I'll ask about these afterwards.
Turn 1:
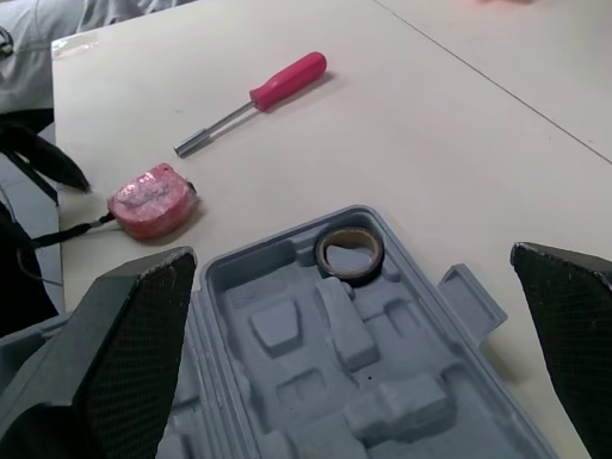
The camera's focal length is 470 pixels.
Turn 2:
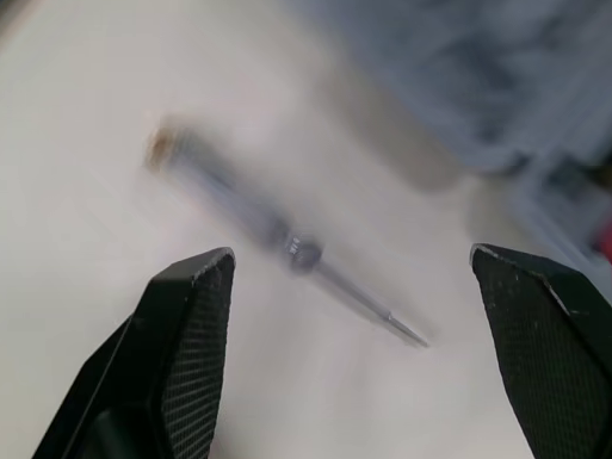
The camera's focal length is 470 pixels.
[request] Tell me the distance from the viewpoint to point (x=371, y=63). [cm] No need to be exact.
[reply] 15 cm
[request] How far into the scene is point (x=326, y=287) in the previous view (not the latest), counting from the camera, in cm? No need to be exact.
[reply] 27 cm
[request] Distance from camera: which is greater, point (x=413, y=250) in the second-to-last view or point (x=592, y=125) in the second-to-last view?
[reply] Point (x=592, y=125) in the second-to-last view
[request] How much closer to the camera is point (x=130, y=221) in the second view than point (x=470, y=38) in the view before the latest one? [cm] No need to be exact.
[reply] 32 cm
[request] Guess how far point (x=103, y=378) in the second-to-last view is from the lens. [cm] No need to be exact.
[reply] 6 cm
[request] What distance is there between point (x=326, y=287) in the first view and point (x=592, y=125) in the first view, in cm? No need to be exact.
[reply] 26 cm
